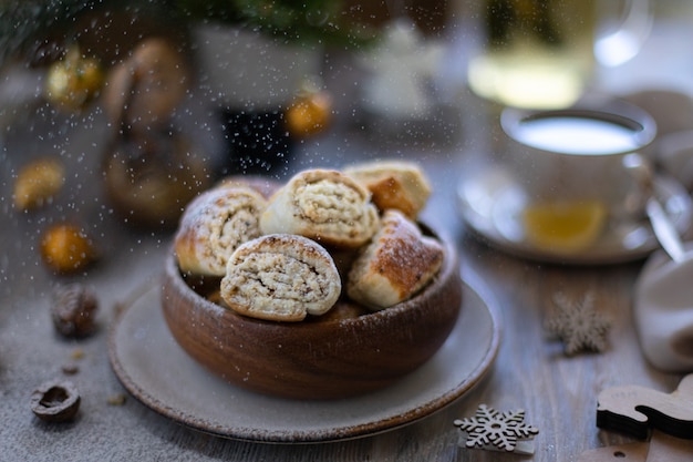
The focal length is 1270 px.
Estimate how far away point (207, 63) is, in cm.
73.4
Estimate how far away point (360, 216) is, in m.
0.668
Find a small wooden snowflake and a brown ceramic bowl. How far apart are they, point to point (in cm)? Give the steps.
Small wooden snowflake: pixel (495, 429), depth ≈ 66.0 cm
Brown ceramic bowl: pixel (314, 340), depth ≈ 63.8 cm
Difference in the image plane ≈ 10.5 cm
Depth difference = 66.0 - 63.8 = 2.2 cm
Total distance = √(difference in the image plane² + depth difference²) = √(10.5² + 2.2²) = 10.7 cm
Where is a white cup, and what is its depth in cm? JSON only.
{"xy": [581, 158], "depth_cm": 82.3}
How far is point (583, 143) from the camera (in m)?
0.858
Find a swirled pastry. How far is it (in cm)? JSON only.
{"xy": [280, 278], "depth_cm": 63.5}
